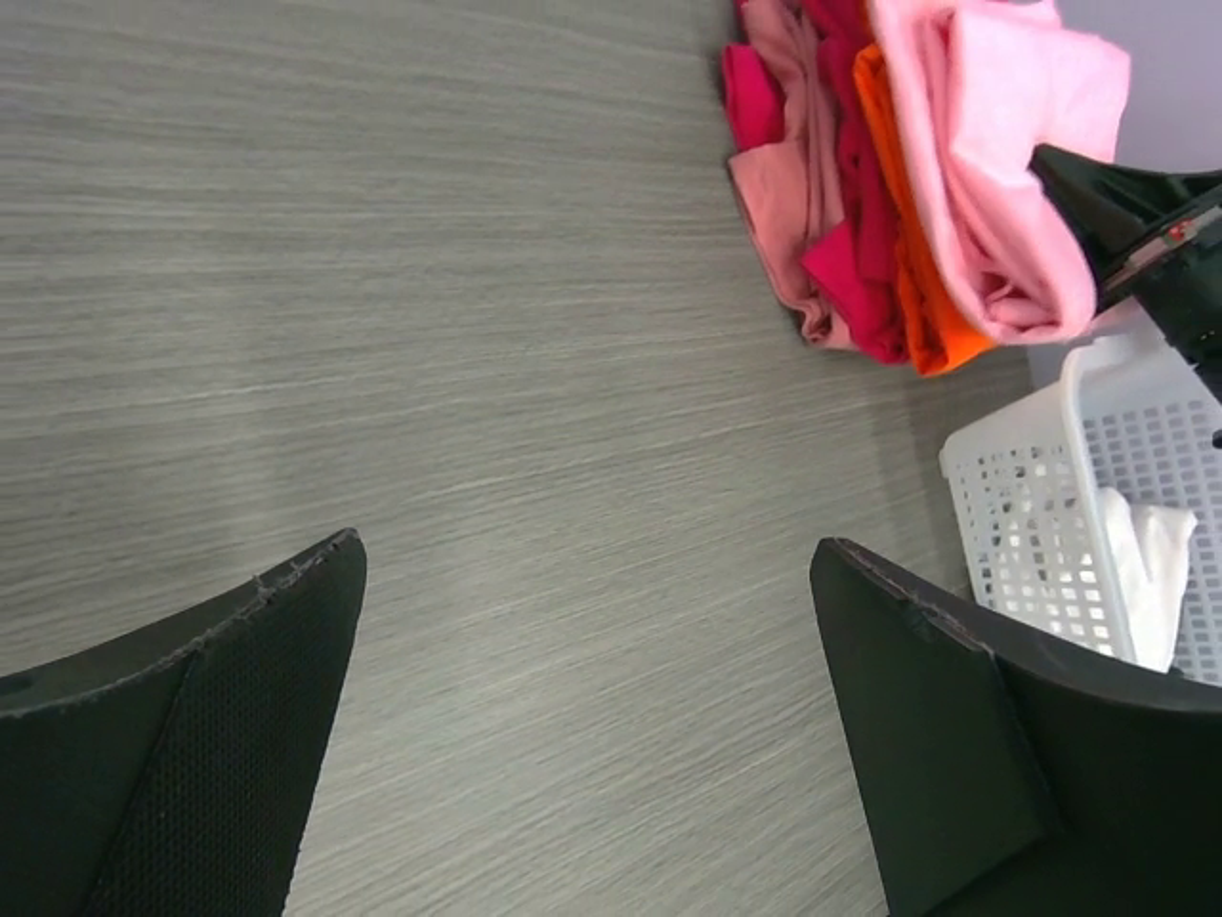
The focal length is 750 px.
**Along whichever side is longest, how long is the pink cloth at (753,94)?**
roughly 5.5 cm

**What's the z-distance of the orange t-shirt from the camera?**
roughly 39.8 cm

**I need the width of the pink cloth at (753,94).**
roughly 3.2 cm

